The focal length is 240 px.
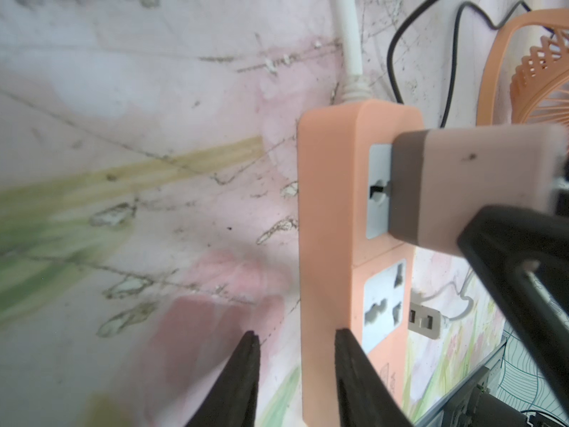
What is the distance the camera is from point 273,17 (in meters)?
0.086

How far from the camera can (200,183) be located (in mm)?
81

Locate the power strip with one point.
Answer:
(326, 221)

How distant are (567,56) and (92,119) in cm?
31.8

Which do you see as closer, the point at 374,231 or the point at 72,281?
the point at 72,281

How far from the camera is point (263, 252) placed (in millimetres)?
100

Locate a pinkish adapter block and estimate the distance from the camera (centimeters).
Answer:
(478,185), 6.9 centimeters

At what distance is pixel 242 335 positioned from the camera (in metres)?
0.101

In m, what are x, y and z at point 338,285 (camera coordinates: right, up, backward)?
(0.022, -0.027, -0.096)

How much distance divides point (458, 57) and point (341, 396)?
233mm

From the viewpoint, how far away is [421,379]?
0.782 ft

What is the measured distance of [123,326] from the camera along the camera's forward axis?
0.075m

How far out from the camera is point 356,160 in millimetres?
81

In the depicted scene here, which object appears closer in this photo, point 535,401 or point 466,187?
point 466,187

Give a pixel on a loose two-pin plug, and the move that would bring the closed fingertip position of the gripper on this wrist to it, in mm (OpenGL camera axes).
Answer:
[424, 319], offset (99, -26, -78)

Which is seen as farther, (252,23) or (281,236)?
(281,236)

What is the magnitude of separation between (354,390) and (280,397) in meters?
0.068

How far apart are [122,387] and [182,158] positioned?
0.227 ft

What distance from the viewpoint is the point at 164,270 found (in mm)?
79

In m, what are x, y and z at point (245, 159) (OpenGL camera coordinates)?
(-0.014, 0.019, -0.089)
